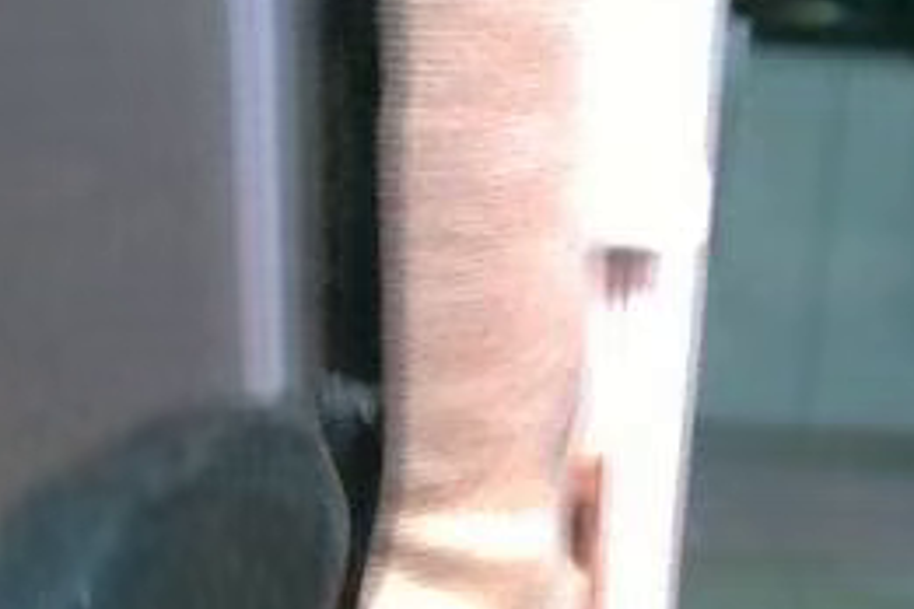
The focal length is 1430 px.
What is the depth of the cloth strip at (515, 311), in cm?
22.3
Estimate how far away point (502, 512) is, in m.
0.224
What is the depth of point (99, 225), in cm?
19.9
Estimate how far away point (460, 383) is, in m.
0.214
